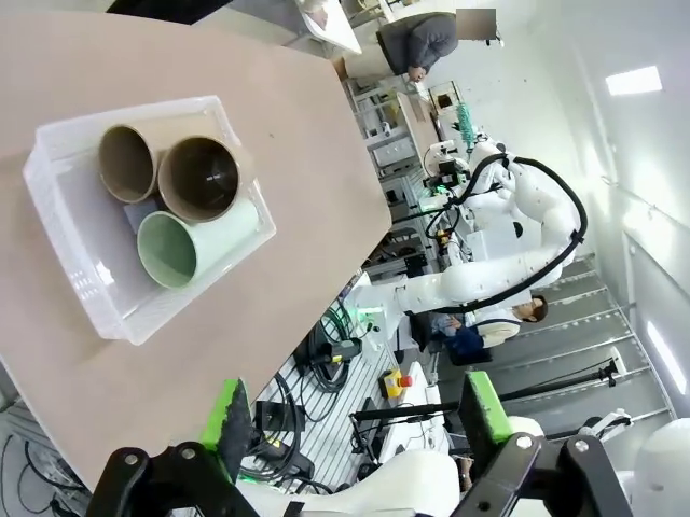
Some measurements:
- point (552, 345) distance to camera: 3.79 m
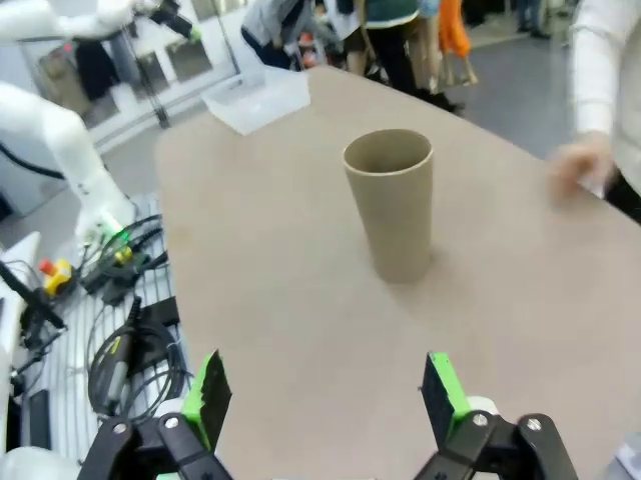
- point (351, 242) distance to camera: 0.47 m
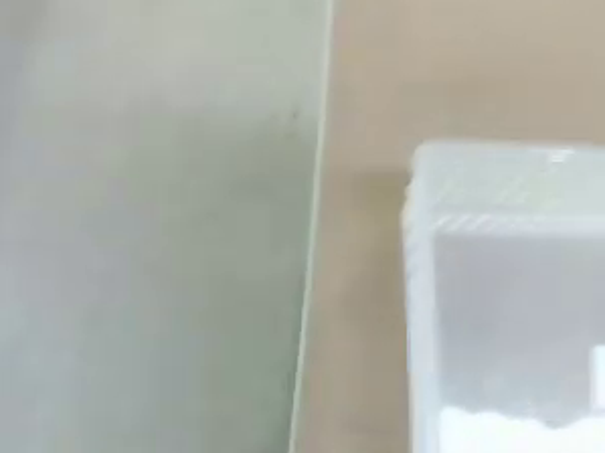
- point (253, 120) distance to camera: 1.31 m
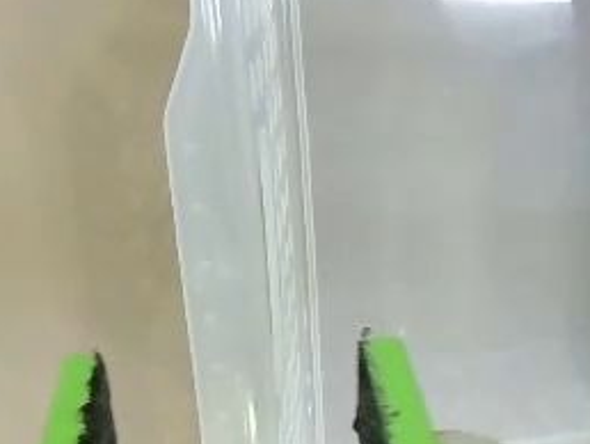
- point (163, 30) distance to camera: 0.19 m
